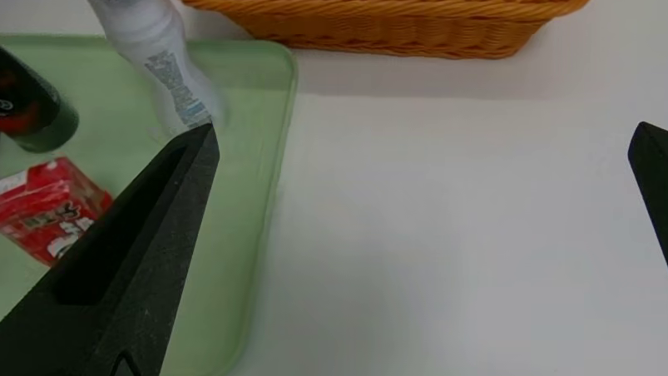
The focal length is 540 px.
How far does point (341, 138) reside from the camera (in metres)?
0.41

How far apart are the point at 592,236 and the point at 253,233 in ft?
0.75

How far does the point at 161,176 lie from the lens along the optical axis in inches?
4.02

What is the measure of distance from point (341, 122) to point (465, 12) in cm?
12.4

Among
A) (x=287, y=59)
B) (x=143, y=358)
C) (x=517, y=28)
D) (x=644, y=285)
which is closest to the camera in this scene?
(x=143, y=358)

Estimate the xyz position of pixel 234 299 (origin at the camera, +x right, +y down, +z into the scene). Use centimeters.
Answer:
(-6.4, 7.2, 35.9)

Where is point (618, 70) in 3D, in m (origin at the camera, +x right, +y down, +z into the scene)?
(0.226, -0.093, 0.407)

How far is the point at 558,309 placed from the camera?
0.33m

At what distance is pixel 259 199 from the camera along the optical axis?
0.39 meters

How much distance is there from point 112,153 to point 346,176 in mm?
180

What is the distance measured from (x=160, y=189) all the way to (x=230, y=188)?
299 millimetres

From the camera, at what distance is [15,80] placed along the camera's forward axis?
36.4 cm

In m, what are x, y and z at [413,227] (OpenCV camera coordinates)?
(0.055, 0.027, 0.367)

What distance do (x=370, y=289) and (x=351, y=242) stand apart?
35 millimetres

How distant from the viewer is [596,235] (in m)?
0.35

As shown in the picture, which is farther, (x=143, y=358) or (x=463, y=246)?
(x=463, y=246)

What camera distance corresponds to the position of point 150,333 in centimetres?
8.7

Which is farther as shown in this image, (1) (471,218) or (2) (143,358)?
(1) (471,218)

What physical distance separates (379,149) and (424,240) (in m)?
0.08

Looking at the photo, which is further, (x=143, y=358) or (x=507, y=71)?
(x=507, y=71)

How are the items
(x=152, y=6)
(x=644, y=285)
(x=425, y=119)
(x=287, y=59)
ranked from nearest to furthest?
(x=152, y=6) < (x=644, y=285) < (x=425, y=119) < (x=287, y=59)

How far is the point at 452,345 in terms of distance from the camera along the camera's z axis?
0.33 m

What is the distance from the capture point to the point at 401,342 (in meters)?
0.33
